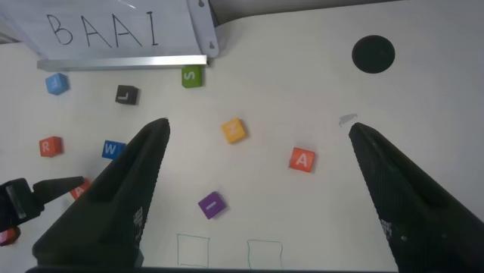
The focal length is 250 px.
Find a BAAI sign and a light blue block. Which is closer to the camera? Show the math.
BAAI sign: at (106, 30), depth ≈ 37.9 cm
Light blue block: at (55, 83), depth ≈ 43.9 cm
Comparison: 37.9 < 43.9
Closer to the camera: BAAI sign
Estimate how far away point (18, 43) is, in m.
0.488
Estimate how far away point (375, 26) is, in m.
0.365
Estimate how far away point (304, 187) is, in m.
0.357
